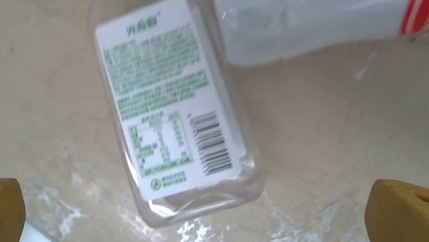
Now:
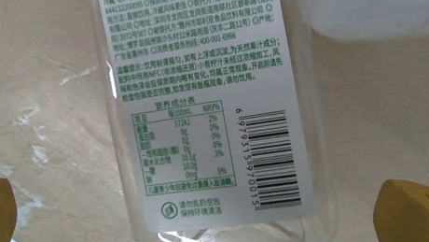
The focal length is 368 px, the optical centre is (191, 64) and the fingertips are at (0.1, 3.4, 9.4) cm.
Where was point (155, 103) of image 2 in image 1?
[140, 118]
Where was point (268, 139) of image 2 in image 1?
[208, 130]
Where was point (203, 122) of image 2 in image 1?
[170, 126]
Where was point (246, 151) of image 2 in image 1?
[196, 140]
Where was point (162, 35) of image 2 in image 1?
[141, 78]
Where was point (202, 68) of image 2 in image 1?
[165, 93]
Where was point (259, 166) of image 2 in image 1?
[205, 148]
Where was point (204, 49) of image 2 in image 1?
[165, 82]
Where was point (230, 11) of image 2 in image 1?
[177, 58]
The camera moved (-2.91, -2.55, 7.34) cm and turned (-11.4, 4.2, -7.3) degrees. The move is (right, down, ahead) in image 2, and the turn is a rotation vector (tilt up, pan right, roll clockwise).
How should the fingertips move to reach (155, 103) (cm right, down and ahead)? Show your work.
Match in image 1: (140, 118)
Lens distortion: small
Without the rotation = (140, 118) rotated by (11.4, -4.2, 7.3) degrees = (111, 36)
Shift in y = 36 - 103 = -67 px
Pixels from centre = 36 - 64 = -28 px
Depth = (focal length · move down - pixels from centre · move ahead) / shift = (368 · (-2.55) - (-28) · 7.34) / (-67) = (-938.4 - (-205.52)) / (-67) = -732.88 / (-67) = 10.9 cm
Right of the camera = (x - centre x) · depth / focal length = (155 - 191) · 10.9 / 368 = -1.1 cm
Down from the camera = (y - centre y) · depth / focal length = (103 - 64) · 10.9 / 368 = 1.2 cm
From the fingertips = (right, down, depth) - fingertips = (-1.1, 1.2, 10.9) - (0.1, 3.4, 9.4) = (-1.2, -2.2, 1.5) cm
Would the fingertips close on that exact spot? no
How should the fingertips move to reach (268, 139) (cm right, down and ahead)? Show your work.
Match in image 1: (208, 130)
Lens distortion: small
Without the rotation = (208, 130) rotated by (11.4, -4.2, 7.3) degrees = (177, 56)
Shift in x = 177 - 268 = -91 px
Pixels from centre = 177 - 191 = -14 px
Depth = (focal length · move right - pixels from centre · move ahead) / shift = (368 · (-2.91) - (-14) · 7.34) / (-91) = (-1070.88 - (-102.76)) / (-91) = -968.12 / (-91) = 10.6 cm
Right of the camera = (x - centre x) · depth / focal length = (268 - 191) · 10.6 / 368 = 2.2 cm
Down from the camera = (y - centre y) · depth / focal length = (139 - 64) · 10.6 / 368 = 2.2 cm
From the fingertips = (right, down, depth) - fingertips = (2.2, 2.2, 10.6) - (0.1, 3.4, 9.4) = (2.1, -1.2, 1.2) cm
Would the fingertips close on that exact spot? no
